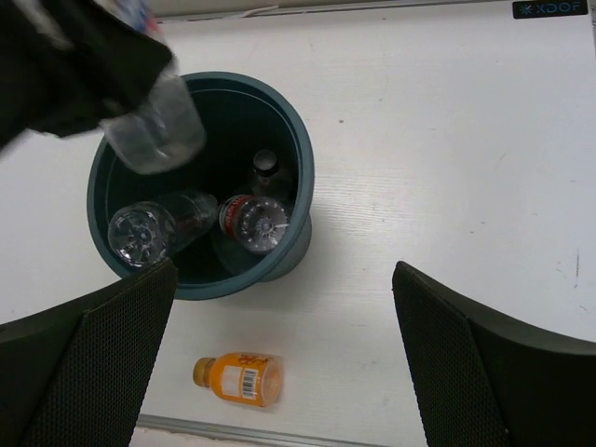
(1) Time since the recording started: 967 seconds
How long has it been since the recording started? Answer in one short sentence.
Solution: It has been 967 seconds since the recording started.
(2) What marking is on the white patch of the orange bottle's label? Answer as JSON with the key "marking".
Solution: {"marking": "barcode"}
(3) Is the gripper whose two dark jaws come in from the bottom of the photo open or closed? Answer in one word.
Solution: Open
(4) How far is the held bottle at <158, 126> from where the picture was taken?
Solution: Roughly 274 mm.
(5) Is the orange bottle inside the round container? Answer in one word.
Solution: No
